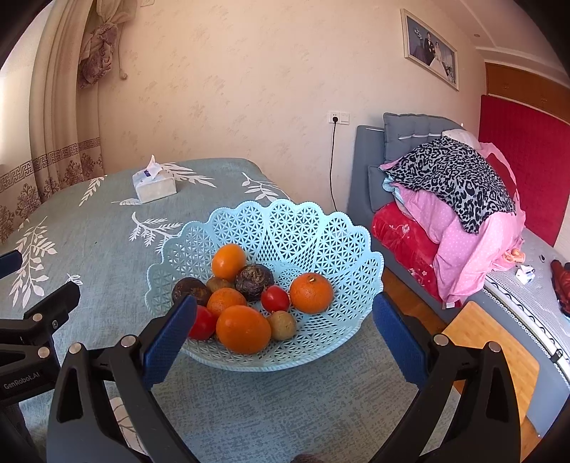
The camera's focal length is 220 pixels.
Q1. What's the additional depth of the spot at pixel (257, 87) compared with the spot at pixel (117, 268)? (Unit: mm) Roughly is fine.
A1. 830 mm.

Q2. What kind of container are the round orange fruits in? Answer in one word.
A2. Basket

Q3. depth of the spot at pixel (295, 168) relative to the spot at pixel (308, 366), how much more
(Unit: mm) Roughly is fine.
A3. 1257 mm.

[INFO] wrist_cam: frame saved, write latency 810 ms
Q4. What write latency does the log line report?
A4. The log line reports a write latency of 810 ms.

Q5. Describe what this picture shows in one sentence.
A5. A gripper reaches toward a light blue basket of mixed fruit and vegetables on a cloth-covered table, with a bed piled with fabrics in the room behind.

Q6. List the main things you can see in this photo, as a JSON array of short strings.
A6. ["basket", "fruit and vegetables", "tablecloth", "tissue box", "curtain", "framed picture", "wall outlet", "bed", "pile of bedding and clothes", "gripper"]

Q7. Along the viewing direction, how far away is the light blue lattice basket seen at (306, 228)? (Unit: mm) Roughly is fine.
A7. 266 mm.

